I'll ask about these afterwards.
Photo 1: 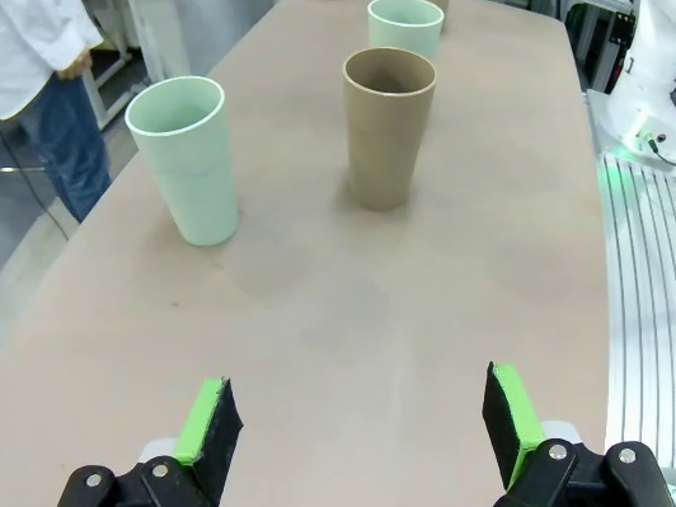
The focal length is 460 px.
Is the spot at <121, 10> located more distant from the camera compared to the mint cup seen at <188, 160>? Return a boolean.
True
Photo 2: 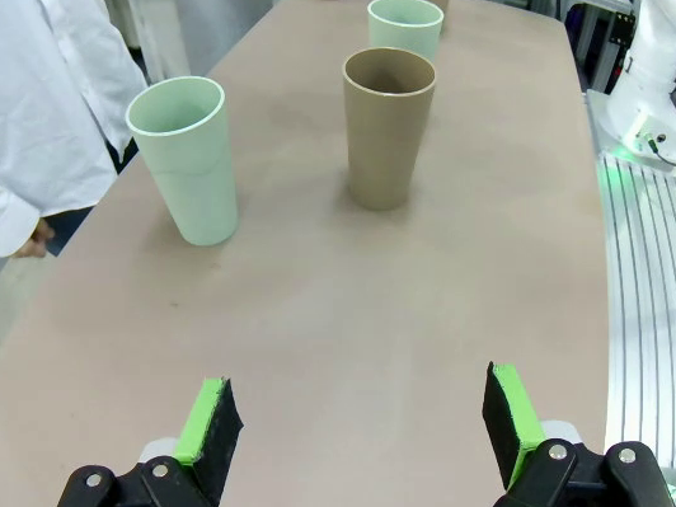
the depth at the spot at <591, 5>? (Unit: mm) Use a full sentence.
In camera coordinates, the spot at <591, 5> has a depth of 1815 mm.
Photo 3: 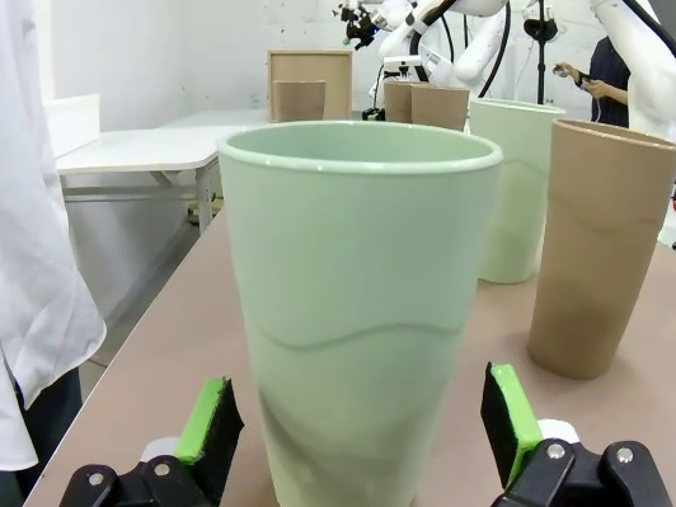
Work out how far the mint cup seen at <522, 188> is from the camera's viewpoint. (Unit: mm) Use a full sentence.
Relative to the camera, the mint cup seen at <522, 188> sits at a depth of 364 mm.
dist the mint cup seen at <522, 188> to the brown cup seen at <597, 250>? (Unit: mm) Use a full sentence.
The real-world distance between the mint cup seen at <522, 188> and the brown cup seen at <597, 250> is approximately 139 mm.
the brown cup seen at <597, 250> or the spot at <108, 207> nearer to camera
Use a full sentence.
Depth-wise, of the brown cup seen at <597, 250> and the spot at <108, 207>, the nearer is the brown cup seen at <597, 250>.
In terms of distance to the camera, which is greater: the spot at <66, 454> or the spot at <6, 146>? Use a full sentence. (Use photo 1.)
Seen from the camera, of the spot at <66, 454> and the spot at <6, 146> the further one is the spot at <6, 146>.
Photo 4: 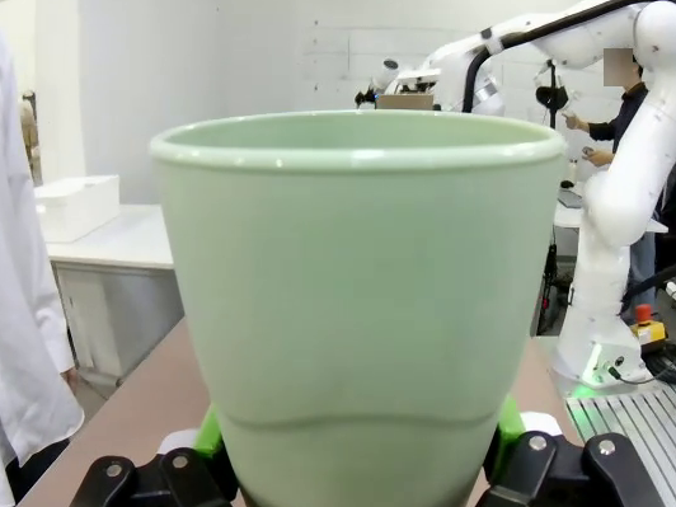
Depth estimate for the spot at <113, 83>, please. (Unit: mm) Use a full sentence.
Looking through the camera, the spot at <113, 83> is about 1872 mm away.
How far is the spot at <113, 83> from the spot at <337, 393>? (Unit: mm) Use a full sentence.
Between the spot at <113, 83> and the spot at <337, 393>, the distance is 2235 mm.
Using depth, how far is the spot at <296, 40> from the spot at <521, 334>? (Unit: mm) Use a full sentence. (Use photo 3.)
The vector from the spot at <296, 40> to the spot at <521, 334> has a length of 3318 mm.
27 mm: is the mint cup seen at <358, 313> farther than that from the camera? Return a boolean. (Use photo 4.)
True
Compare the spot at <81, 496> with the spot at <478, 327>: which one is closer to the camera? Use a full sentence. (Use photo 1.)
Of the two, the spot at <81, 496> and the spot at <478, 327>, the one nearest the camera is the spot at <81, 496>.
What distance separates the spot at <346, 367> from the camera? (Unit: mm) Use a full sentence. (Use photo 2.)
The distance from the camera to the spot at <346, 367> is 401 mm.
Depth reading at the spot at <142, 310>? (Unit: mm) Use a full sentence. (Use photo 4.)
The spot at <142, 310> has a depth from the camera of 2306 mm.
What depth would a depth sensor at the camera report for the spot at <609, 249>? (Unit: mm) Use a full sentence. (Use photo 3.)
From where the picture was taken, the spot at <609, 249> is about 232 mm away.
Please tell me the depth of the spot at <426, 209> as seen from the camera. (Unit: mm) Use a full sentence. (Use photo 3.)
The z-distance from the camera to the spot at <426, 209> is 105 mm.
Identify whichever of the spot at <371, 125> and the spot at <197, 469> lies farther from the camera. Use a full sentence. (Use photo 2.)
For the spot at <371, 125> versus the spot at <197, 469>, the deeper object is the spot at <371, 125>.
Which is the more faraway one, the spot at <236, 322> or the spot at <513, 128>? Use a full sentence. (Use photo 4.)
Seen from the camera, of the spot at <236, 322> and the spot at <513, 128> the further one is the spot at <513, 128>.
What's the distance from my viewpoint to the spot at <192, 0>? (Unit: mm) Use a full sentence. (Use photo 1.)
The estimated depth of the spot at <192, 0> from the camera is 1954 mm.
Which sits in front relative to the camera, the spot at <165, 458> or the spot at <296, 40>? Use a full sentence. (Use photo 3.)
Comparing the spot at <165, 458> with the spot at <296, 40>, the nearer to the camera is the spot at <165, 458>.
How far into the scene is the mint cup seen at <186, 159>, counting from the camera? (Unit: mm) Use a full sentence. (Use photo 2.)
The depth of the mint cup seen at <186, 159> is 370 mm.
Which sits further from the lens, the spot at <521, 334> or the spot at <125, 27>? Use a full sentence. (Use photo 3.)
Looking at the spot at <125, 27> and the spot at <521, 334>, the one further back is the spot at <125, 27>.
